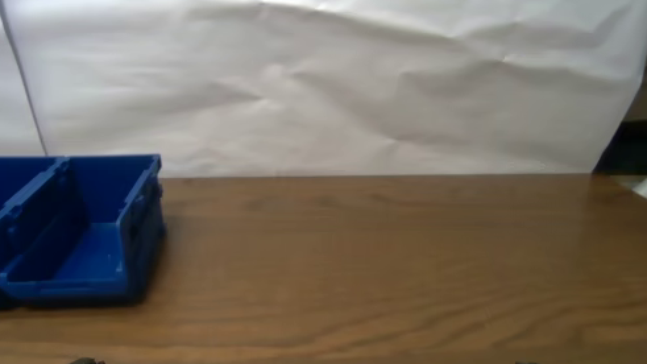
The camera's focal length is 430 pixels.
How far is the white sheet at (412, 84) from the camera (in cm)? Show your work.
Physical size: about 79.9 cm
Opposite edges: (32, 84), (639, 84)
Apparent size = 639 - 32 = 607 px
Distance = focal length * physical size / apparent size = 430 * 79.9 / 607 = 56.6 cm
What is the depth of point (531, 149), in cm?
63.6
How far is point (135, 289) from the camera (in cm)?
37.1
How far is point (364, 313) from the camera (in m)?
0.374
